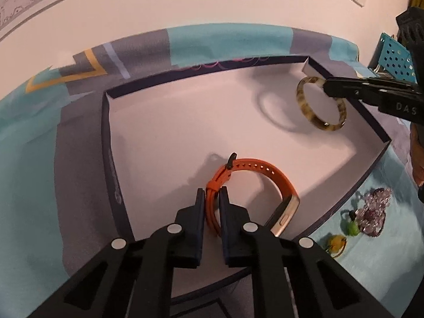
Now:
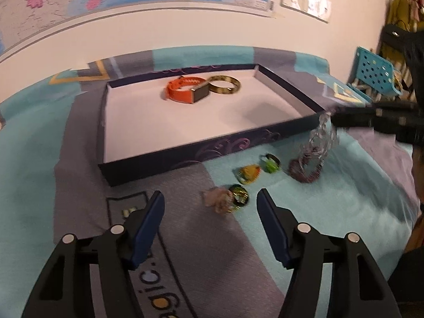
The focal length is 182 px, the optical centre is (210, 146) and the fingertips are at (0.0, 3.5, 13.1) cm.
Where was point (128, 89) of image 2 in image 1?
[139, 99]
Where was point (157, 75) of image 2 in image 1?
[179, 74]
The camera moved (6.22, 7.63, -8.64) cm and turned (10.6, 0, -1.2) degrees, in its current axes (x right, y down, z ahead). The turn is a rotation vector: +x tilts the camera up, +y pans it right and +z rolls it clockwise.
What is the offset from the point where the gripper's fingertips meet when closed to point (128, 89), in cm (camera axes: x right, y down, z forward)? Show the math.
Match in image 1: (139, 99)
Lens distortion: too large to triangulate
Depth by eye ≈ 26.9 cm
Right of the camera ≈ -13.5 cm
Down from the camera ≈ -9.5 cm
Offset = (right, down, depth) - fingertips = (-13.5, -9.5, 26.9) - (0.0, 3.5, 13.1) = (-13.5, -13.0, 13.8) cm
Between the fingers? no
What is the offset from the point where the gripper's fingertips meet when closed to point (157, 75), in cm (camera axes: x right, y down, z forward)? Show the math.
Match in image 1: (179, 74)
Lens distortion: too large to triangulate
Depth by eye ≈ 28.0 cm
Right of the camera ≈ -9.0 cm
Down from the camera ≈ -12.1 cm
Offset = (right, down, depth) - fingertips = (-9.0, -12.1, 28.0) - (0.0, 3.5, 13.1) = (-9.0, -15.6, 14.9) cm
Between the fingers? no
